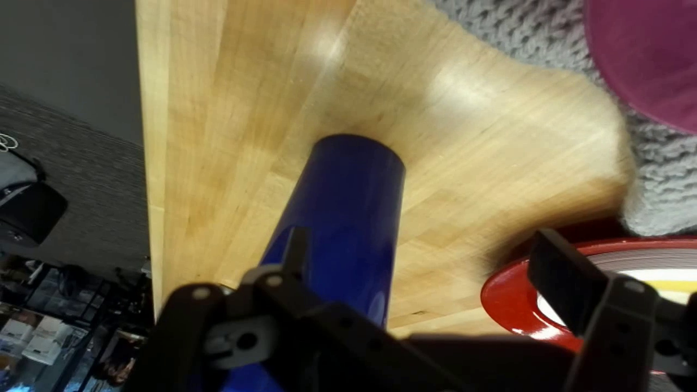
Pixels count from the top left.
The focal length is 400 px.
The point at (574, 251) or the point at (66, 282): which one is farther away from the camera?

the point at (66, 282)

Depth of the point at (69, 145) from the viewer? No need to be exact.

2567mm

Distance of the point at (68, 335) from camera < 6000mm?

yes

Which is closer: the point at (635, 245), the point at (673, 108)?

the point at (673, 108)

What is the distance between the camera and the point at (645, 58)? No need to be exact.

120mm

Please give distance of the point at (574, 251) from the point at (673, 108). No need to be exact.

52mm

